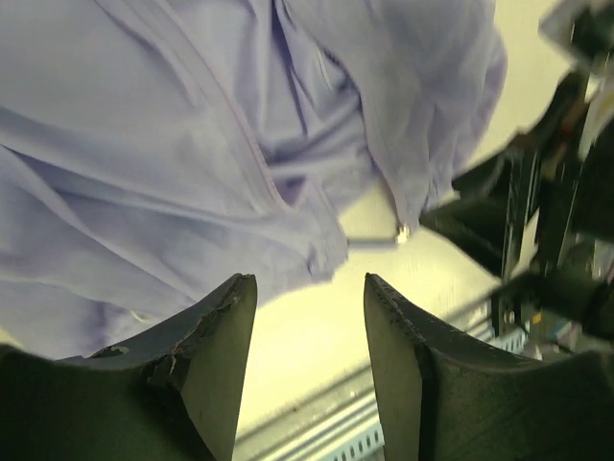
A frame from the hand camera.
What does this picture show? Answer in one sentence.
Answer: A blurry view from above shows black gripper fingers over a pale surface with rumpled bluish-purple fabric on it and a dark mechanical object at the right.
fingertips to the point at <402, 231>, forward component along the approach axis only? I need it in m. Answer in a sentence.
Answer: The approach-axis offset between the TCP and the point at <402, 231> is 0.148 m.
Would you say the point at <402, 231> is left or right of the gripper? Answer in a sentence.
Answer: Relative to the end effector, the point at <402, 231> falls on the right.
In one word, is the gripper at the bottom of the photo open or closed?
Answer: Open
